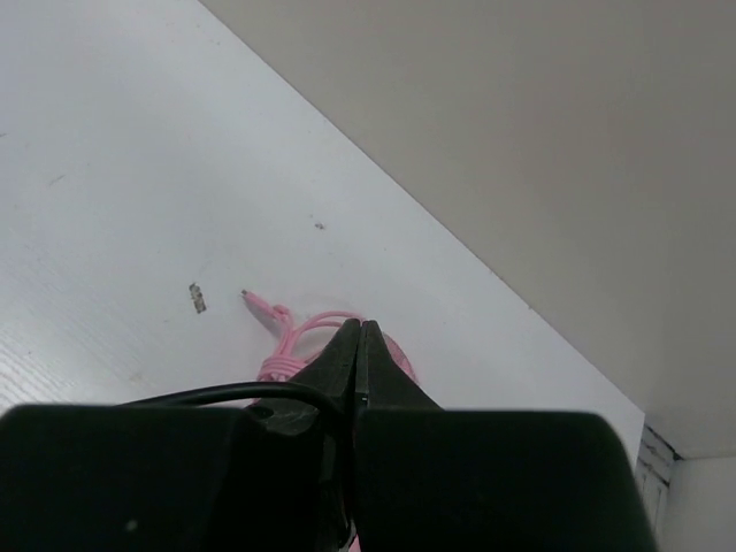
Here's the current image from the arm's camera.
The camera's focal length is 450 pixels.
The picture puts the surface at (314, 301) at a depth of four hundred ninety-three millimetres.
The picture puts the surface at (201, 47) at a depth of five hundred seventy-seven millimetres.
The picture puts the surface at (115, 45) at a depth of five hundred twenty-one millimetres.
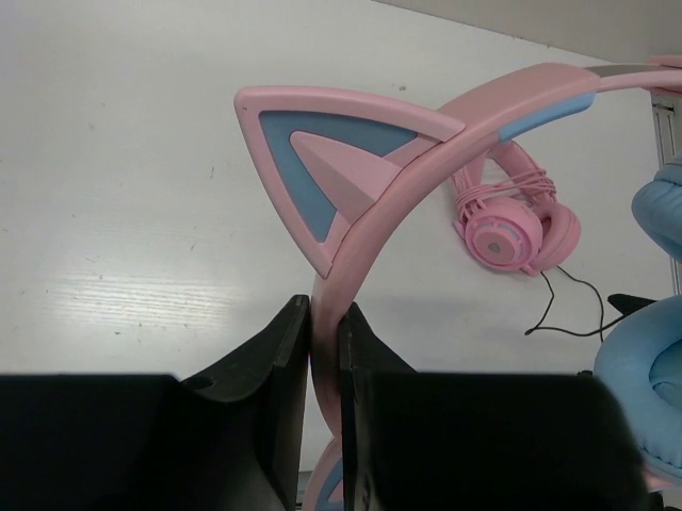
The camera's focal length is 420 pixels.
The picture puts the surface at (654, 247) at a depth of seven hundred thirty-eight millimetres.
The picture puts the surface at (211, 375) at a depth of eighty-three millimetres.
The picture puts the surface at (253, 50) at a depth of five hundred ninety-one millimetres.
